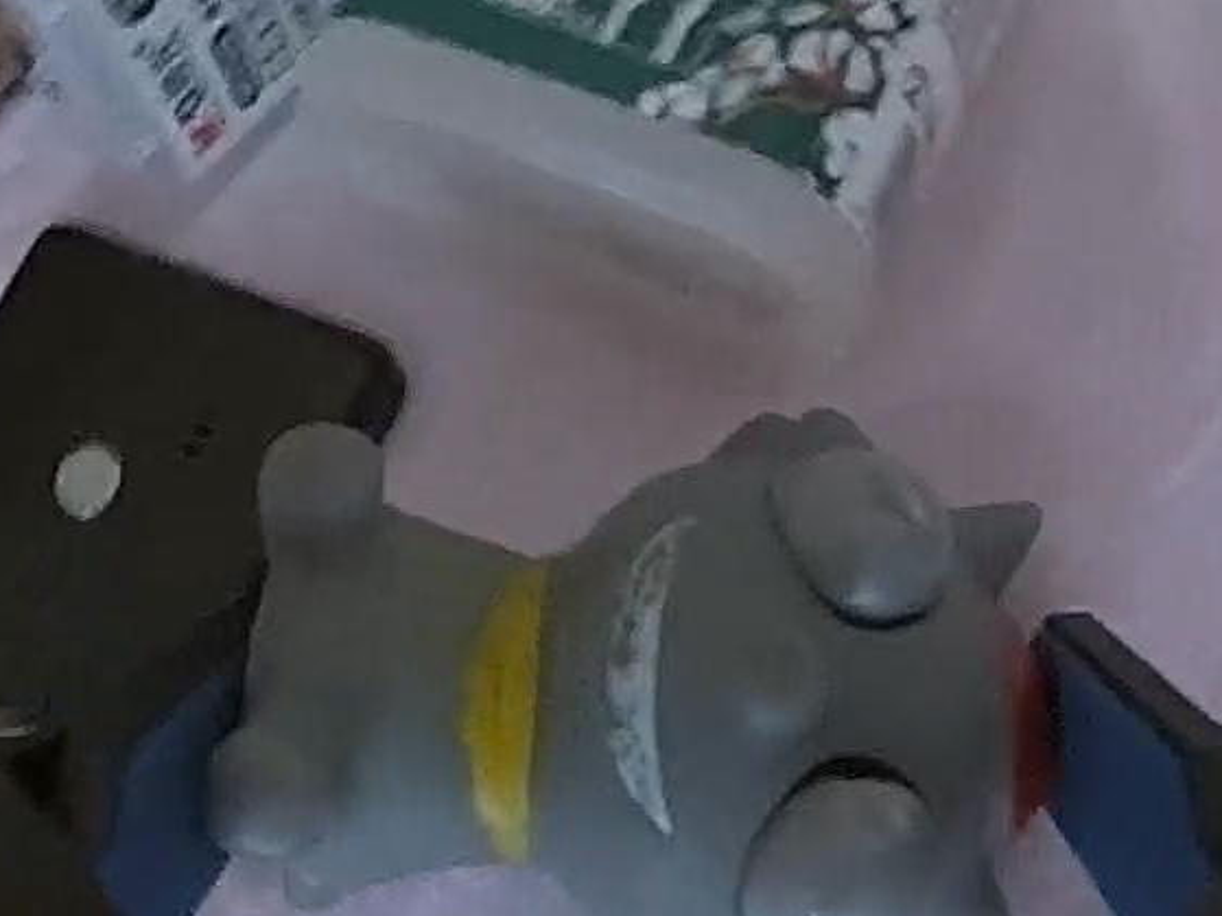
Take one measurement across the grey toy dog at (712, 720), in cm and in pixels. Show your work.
Real span ≈ 6.6 cm
Opposite edges: (247, 665), (1041, 760)
Span in the image = √((1041 - 247)² + (760 - 665)²) = 800 px
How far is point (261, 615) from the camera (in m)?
0.128
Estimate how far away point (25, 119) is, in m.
0.207
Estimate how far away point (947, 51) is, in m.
0.164
